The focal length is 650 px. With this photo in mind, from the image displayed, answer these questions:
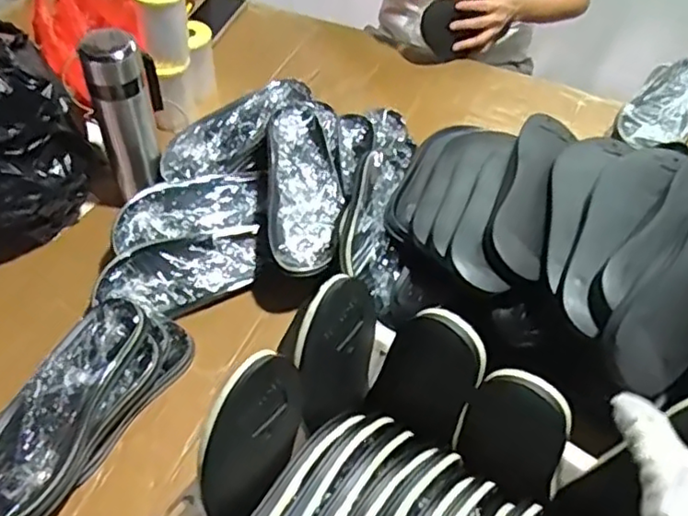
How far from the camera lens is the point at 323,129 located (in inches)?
32.53

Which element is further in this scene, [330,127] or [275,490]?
[330,127]

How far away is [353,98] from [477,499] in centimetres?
70.4

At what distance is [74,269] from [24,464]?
36.2cm

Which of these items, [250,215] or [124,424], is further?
[250,215]

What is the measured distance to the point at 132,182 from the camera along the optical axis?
0.850m

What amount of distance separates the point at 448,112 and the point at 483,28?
0.193m

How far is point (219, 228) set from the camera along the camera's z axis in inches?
31.53

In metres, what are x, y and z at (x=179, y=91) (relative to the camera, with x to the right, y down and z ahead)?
(-0.250, -0.253, 0.972)

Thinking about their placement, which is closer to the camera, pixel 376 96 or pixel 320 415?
pixel 320 415

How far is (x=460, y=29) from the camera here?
1096 mm

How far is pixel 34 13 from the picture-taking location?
34.16 inches

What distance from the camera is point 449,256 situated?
66.5cm

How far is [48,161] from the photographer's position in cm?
76.8

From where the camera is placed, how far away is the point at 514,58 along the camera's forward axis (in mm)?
1360

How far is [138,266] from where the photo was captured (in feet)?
2.476

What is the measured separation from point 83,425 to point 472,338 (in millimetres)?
374

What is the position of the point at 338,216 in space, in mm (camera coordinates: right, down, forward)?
(-7, -50, 768)

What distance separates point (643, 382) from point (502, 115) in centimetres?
60.4

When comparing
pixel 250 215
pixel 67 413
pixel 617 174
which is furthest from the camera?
pixel 250 215

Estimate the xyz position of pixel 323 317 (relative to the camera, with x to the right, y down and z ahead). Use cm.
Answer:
(-1.5, 4.4, 47.9)

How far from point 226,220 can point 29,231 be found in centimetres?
26.4

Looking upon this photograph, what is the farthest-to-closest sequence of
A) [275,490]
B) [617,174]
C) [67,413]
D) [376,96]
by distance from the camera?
[376,96]
[617,174]
[67,413]
[275,490]
